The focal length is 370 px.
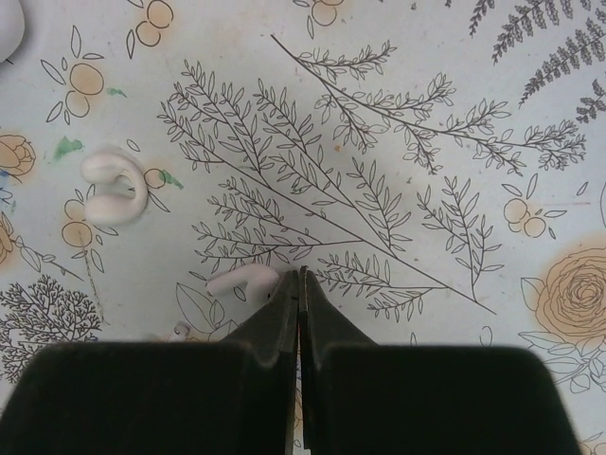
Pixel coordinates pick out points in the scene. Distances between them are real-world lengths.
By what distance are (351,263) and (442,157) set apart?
0.175 feet

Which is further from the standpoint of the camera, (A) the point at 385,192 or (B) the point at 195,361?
(A) the point at 385,192

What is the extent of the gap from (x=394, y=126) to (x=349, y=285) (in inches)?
2.54

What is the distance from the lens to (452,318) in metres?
0.154

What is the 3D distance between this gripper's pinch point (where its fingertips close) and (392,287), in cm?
3.8

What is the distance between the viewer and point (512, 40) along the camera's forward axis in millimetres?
128

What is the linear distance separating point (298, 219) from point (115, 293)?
8.5 cm

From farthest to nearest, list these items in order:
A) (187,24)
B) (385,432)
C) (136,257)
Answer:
(136,257)
(187,24)
(385,432)

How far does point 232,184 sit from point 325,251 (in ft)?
0.148

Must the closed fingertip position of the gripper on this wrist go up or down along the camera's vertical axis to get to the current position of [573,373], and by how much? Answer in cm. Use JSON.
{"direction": "down", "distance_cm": 4.2}

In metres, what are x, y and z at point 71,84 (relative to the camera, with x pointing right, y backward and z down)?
(-0.087, -0.138, -0.055)

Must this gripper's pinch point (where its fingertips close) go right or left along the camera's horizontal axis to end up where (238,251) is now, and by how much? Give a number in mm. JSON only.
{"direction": "left", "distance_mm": 25}

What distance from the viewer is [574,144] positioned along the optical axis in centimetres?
13.6

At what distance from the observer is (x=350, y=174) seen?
0.466 feet

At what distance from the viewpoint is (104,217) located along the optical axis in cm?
13.6

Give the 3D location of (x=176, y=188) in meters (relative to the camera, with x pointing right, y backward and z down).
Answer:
(-0.050, -0.146, -0.017)

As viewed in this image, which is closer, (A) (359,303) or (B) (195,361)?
(B) (195,361)

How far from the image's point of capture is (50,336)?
0.164m

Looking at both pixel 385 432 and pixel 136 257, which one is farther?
pixel 136 257

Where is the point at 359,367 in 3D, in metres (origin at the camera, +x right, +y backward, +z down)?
(0.005, -0.032, 0.012)

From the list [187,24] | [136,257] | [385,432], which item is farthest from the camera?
[136,257]

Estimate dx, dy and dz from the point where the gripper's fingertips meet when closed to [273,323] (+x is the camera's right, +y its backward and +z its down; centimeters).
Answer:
(-0.6, 5.8, 0.3)

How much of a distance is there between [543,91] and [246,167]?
0.111 metres

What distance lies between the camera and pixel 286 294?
113 mm

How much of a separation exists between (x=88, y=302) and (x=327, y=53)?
0.141m

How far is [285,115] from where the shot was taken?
138 mm

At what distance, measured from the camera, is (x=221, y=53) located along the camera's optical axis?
133 mm
